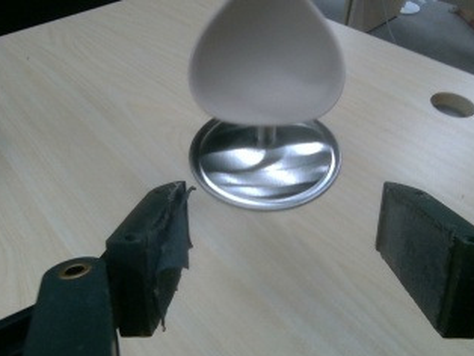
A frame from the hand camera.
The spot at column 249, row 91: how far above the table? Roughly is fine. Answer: 12cm
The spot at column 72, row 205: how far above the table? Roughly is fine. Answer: 0cm
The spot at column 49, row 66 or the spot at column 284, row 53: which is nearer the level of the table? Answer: The spot at column 49, row 66
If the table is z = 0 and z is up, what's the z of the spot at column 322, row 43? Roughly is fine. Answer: 14cm
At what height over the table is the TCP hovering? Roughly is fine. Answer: 14cm
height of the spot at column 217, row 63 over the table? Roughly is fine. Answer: 13cm
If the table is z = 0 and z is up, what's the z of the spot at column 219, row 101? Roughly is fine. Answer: 12cm
